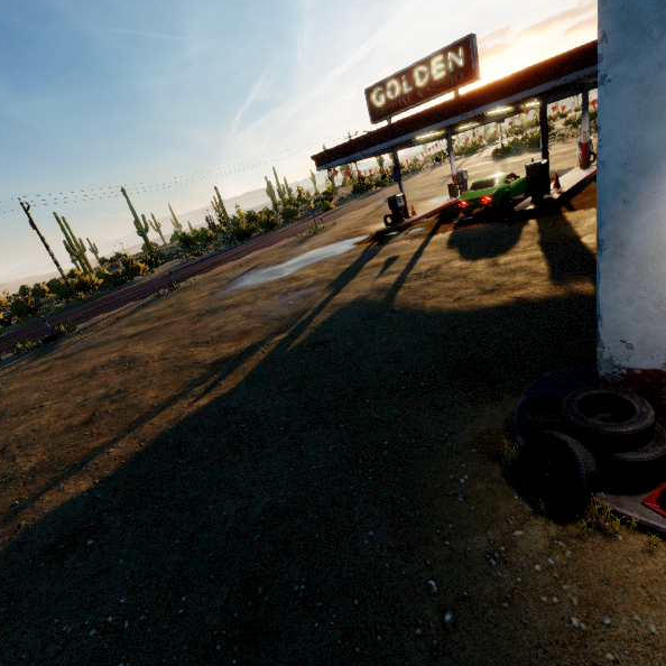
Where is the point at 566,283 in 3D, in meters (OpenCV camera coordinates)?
(4.92, -1.05, 7.57)

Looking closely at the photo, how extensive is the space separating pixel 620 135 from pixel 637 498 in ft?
9.88

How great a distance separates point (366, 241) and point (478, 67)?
8.46 metres

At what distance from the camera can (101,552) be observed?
466 cm

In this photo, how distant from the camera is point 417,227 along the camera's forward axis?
18.8 m

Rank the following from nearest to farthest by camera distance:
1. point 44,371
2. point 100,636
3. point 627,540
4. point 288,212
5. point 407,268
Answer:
point 627,540
point 100,636
point 407,268
point 44,371
point 288,212

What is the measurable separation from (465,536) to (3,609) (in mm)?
5469

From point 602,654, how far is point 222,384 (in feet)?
24.0

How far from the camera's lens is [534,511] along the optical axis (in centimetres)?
340

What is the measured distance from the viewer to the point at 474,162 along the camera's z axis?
48.2 metres

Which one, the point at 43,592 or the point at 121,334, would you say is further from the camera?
the point at 121,334

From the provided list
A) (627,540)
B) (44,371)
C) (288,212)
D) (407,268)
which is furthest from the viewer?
(288,212)

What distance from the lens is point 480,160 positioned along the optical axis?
47.4 metres

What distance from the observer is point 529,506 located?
346cm

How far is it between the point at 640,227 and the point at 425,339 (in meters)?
4.53

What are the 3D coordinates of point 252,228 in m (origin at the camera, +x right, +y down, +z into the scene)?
(-8.67, -11.35, 38.88)

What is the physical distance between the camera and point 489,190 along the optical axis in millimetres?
16337

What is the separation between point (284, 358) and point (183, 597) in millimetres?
5273

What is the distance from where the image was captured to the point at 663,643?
2343 millimetres

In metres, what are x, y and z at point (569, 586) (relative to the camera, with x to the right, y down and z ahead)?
(1.85, 1.99, 2.79)

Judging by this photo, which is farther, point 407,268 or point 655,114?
point 407,268

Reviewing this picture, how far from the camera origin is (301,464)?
5032 millimetres

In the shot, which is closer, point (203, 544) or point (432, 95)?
point (203, 544)
